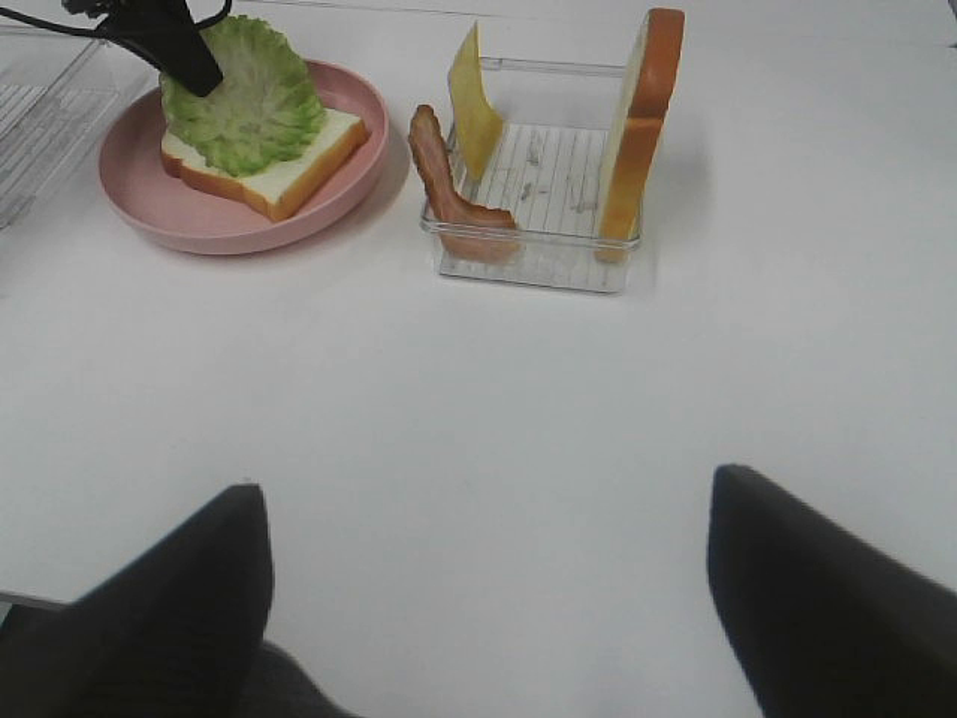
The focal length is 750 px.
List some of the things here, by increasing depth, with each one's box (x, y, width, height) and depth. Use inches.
1. white bread slice: [597, 7, 88, 255]; 15.8 in
2. bacon strip: [408, 105, 112, 158]; 17.4 in
3. white bread slice: [161, 108, 208, 113]; 19.8 in
4. pink plate: [99, 61, 290, 193]; 20.4 in
5. yellow cheese slice: [447, 22, 57, 159]; 21.3 in

